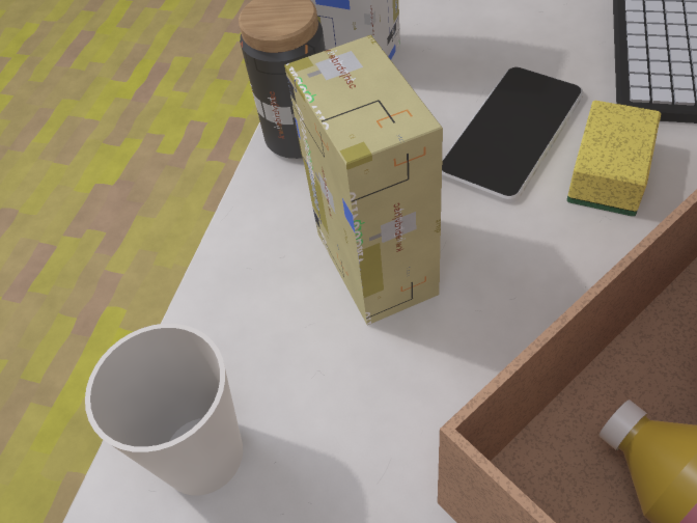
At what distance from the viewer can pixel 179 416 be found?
1.672 ft

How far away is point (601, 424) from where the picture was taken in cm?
49.1

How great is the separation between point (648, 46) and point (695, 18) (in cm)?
6.4

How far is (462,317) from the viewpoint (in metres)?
0.554

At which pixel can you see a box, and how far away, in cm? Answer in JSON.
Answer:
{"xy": [370, 174], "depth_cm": 42.9}

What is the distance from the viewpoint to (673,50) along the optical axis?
68.6 cm

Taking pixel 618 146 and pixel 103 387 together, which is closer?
pixel 103 387

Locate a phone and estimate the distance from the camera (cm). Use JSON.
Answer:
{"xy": [510, 134], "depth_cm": 65.2}

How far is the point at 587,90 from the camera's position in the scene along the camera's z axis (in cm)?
68.8

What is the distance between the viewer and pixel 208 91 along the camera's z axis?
1876 mm

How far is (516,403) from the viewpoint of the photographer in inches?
17.15

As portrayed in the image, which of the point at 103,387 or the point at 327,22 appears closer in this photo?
the point at 103,387

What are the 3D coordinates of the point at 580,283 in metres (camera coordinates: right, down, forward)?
(0.180, 0.017, 0.562)

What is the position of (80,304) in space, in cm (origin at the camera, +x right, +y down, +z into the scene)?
(-55.7, 9.0, 151.2)

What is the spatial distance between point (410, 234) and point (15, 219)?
1432 mm

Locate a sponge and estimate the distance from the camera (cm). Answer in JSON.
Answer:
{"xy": [614, 158], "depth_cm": 58.1}

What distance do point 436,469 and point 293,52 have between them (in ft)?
1.091

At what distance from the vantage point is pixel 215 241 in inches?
24.40

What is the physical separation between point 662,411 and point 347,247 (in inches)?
9.51

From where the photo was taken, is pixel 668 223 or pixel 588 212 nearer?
pixel 668 223
